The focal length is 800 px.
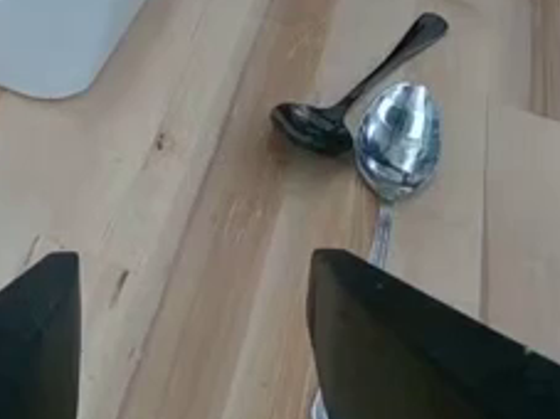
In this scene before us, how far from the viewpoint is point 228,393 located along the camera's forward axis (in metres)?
0.290

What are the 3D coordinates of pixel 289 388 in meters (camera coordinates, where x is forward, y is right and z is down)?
(0.299, 0.002, 0.064)

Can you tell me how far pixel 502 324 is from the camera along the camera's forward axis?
346 mm

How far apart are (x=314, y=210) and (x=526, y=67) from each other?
0.596 ft

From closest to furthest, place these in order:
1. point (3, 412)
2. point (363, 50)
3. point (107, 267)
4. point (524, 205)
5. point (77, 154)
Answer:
point (3, 412)
point (107, 267)
point (77, 154)
point (524, 205)
point (363, 50)

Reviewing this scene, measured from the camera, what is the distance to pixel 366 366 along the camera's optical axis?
0.091 meters

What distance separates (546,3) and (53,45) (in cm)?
32.5

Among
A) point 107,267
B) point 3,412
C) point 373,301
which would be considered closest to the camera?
point 3,412

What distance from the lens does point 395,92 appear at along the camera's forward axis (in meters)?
0.386

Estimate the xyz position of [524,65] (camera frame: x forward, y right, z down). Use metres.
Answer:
(0.468, 0.132, -0.081)

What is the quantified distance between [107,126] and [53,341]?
0.281 meters

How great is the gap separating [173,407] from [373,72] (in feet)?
0.710

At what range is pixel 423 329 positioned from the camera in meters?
0.085

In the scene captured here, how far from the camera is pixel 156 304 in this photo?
0.993 ft

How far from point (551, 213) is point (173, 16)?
8.12 inches

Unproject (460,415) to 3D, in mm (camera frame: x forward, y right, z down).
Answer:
(73, 15, 17)

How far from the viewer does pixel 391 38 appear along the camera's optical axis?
451mm

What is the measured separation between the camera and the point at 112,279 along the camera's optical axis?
0.303 meters

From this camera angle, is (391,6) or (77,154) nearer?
(77,154)

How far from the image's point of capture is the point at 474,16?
487 millimetres

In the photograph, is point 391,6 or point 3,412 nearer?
point 3,412

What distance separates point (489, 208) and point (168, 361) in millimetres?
174
